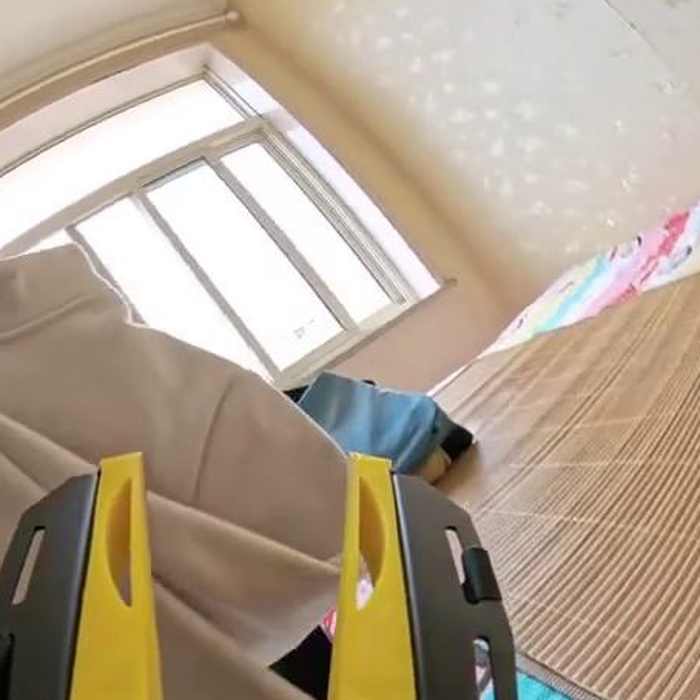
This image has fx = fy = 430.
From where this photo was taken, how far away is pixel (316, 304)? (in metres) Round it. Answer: Around 2.3 meters.
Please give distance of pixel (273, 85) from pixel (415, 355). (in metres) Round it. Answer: Roughly 1.8 meters in a straight line.
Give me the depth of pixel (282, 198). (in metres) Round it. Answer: Around 2.5 meters.
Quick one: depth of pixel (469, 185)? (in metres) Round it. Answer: It's roughly 2.2 meters from the lens.
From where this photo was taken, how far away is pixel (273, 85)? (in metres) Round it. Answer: 2.4 meters, roughly.
